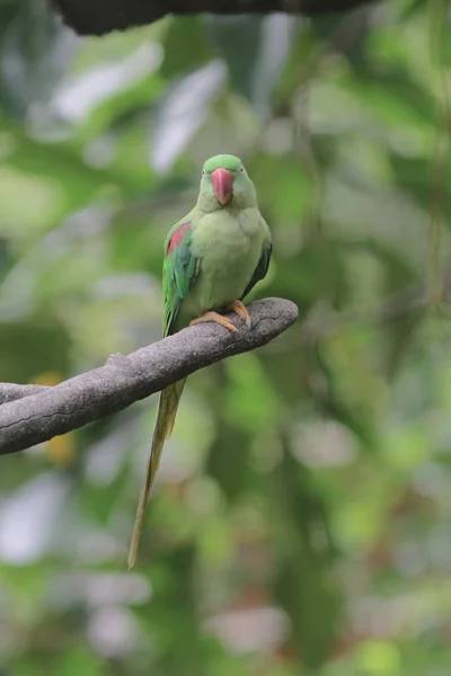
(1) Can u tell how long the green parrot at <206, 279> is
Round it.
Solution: Roughly 51 cm.
